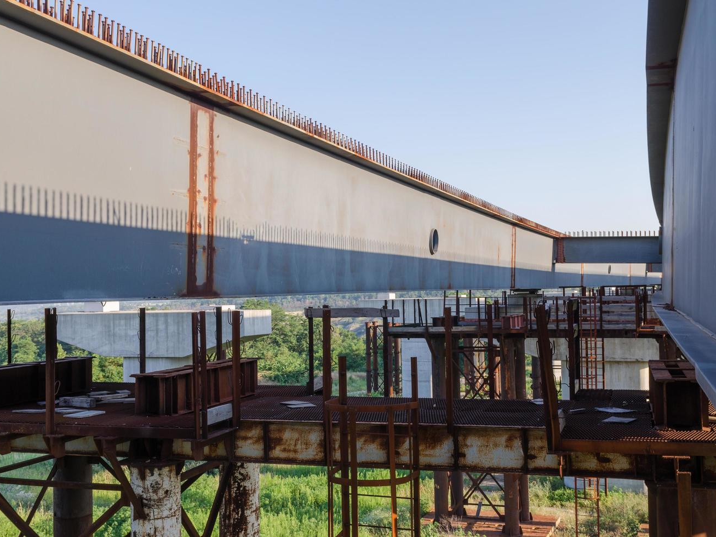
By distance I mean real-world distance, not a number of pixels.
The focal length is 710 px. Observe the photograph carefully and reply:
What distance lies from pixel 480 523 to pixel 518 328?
5782 mm

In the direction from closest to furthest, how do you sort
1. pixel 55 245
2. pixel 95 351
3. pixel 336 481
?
1. pixel 55 245
2. pixel 336 481
3. pixel 95 351

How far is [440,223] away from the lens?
18.3 m

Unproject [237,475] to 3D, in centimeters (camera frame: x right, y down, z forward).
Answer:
(-200, 345, 1183)

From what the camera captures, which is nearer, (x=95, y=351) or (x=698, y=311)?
(x=698, y=311)

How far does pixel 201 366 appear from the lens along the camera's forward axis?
9.19 m

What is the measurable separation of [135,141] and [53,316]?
2600 mm

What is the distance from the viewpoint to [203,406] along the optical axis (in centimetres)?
906

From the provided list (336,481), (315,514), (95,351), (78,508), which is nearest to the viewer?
(336,481)

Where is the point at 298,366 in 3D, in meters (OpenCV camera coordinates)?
(-6.01, 9.91, 71.57)

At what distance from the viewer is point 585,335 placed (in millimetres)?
17407

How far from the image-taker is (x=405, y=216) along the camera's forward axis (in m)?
15.8

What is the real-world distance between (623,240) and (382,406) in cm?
2757

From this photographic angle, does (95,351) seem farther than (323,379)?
Yes

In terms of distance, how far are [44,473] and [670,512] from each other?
33965 mm

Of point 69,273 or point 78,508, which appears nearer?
point 69,273

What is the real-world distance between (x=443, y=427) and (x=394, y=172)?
7017 mm

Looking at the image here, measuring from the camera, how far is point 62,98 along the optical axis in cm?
719

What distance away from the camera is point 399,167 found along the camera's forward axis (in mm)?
15009

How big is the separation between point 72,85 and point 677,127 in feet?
30.7

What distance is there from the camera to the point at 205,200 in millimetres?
9166

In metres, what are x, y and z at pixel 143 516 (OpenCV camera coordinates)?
(-2.91, 3.37, 9.67)

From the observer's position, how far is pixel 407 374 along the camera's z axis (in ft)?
158
